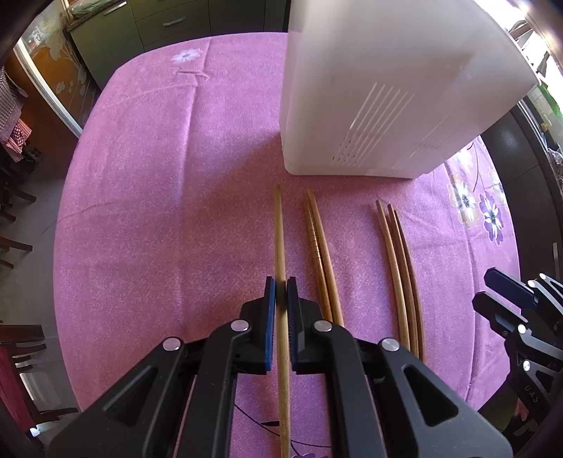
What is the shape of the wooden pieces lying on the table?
They are long, thin and straight.

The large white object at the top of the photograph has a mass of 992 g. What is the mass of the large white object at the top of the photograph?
992 g

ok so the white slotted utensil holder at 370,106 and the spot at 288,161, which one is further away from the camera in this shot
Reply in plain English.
The spot at 288,161, I'd say.

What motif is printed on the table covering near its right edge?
Flowers

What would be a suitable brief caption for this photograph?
Wooden pieces on a covered table

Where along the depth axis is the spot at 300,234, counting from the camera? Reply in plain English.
Approximately 0.151 m.

